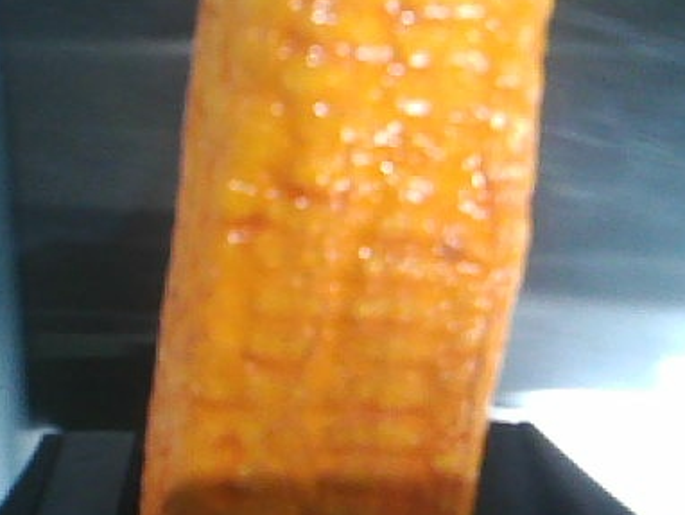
From the viewpoint of this photo, the surface at <538, 244> is 13.8 centimeters away.
The depth of the surface at <81, 239> is 13.8 centimeters.
distance from the surface at <81, 239> to the surface at <413, 117> is roughly 8.1 centimeters
Along the camera's viewing axis, the surface at <52, 173> is 13.6 centimeters out.
